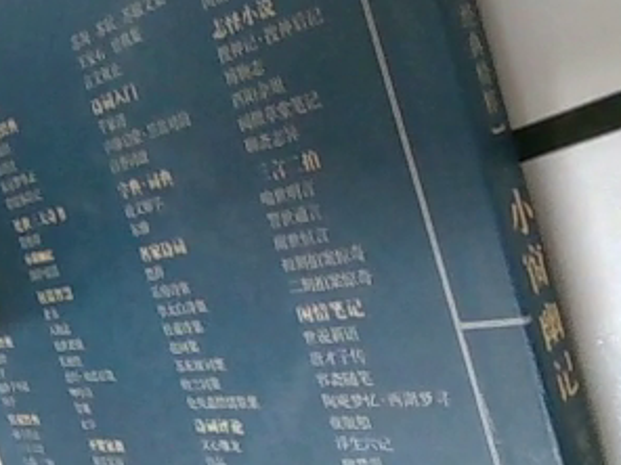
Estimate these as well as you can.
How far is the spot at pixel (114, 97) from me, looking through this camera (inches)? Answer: The spot at pixel (114, 97) appears at a camera distance of 4.9 inches.
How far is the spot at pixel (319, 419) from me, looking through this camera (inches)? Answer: The spot at pixel (319, 419) appears at a camera distance of 4.7 inches.
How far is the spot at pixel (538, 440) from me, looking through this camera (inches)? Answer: The spot at pixel (538, 440) appears at a camera distance of 3.8 inches.
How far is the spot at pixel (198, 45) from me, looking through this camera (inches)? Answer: The spot at pixel (198, 45) appears at a camera distance of 4.4 inches.
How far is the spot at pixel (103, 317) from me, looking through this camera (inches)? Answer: The spot at pixel (103, 317) appears at a camera distance of 5.6 inches.
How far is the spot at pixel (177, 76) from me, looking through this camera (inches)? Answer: The spot at pixel (177, 76) appears at a camera distance of 4.6 inches.
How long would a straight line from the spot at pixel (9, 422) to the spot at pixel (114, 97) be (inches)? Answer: The 3D distance between the spot at pixel (9, 422) and the spot at pixel (114, 97) comes to 3.3 inches.
